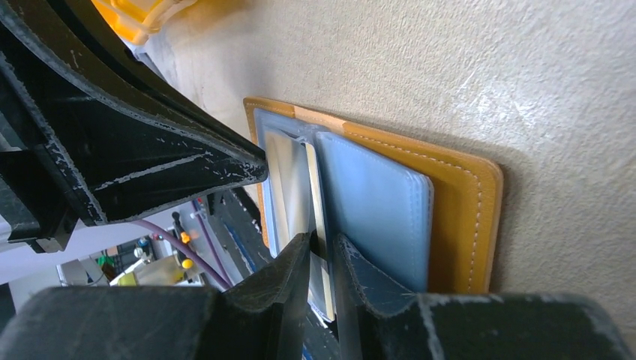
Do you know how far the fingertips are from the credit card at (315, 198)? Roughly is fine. 2 cm
